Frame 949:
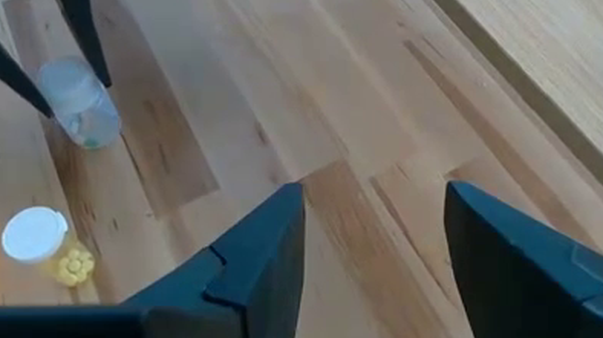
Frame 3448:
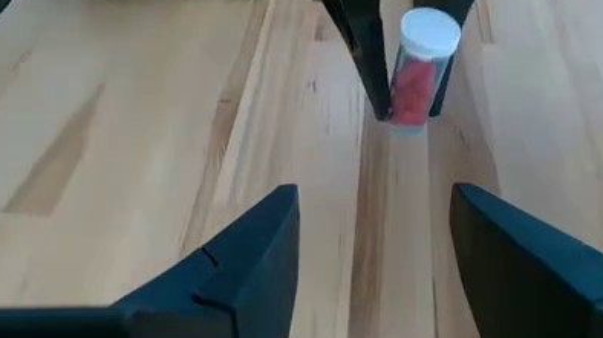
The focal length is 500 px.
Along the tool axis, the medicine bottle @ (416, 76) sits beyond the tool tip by 12 cm.
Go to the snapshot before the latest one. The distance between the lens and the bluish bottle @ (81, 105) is 29 cm.
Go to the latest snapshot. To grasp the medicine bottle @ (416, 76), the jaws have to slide right.
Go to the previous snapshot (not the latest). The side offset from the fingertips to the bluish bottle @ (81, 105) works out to 16 cm left.
